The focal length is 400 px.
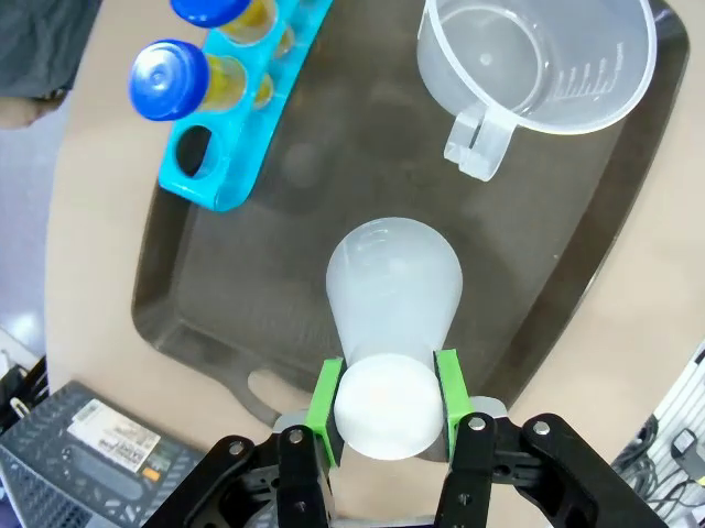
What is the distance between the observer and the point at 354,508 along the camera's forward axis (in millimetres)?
363

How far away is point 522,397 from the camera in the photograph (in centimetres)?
30.1

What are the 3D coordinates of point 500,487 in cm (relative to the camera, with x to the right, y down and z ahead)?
(14.5, 21.6, 33.9)

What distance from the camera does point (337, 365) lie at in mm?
143

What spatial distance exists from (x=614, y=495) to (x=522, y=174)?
0.697ft

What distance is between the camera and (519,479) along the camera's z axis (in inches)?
3.80

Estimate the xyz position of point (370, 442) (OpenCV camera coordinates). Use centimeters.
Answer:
(0.5, 5.8, 12.6)

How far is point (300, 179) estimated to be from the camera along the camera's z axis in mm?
253

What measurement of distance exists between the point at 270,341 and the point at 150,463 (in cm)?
17.4

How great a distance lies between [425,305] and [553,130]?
9.0 cm

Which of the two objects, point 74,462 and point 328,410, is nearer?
point 328,410

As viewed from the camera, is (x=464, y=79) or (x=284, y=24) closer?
(x=464, y=79)

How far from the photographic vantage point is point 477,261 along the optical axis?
26.2 cm

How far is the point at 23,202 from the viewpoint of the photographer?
1.27m

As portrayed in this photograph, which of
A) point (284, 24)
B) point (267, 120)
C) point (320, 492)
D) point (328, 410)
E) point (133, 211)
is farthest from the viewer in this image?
point (133, 211)

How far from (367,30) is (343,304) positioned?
16.8cm

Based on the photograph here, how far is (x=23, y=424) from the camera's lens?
0.840ft
